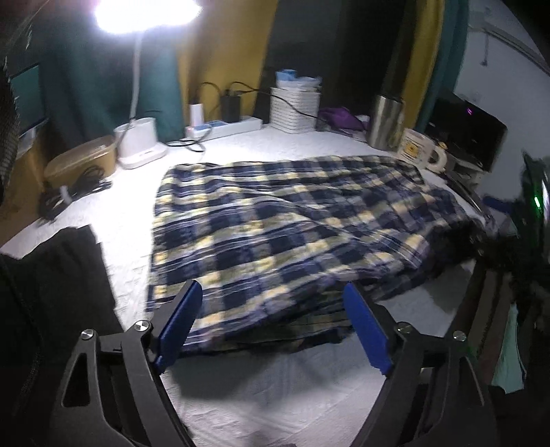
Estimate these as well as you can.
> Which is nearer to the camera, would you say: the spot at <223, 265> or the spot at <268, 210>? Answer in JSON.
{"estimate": "spot at <223, 265>"}
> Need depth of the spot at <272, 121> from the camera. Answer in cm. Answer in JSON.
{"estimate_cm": 53.0}
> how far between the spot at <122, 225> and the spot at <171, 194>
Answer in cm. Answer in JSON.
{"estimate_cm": 8.0}
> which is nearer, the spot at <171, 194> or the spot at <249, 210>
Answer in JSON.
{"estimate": "spot at <249, 210>"}
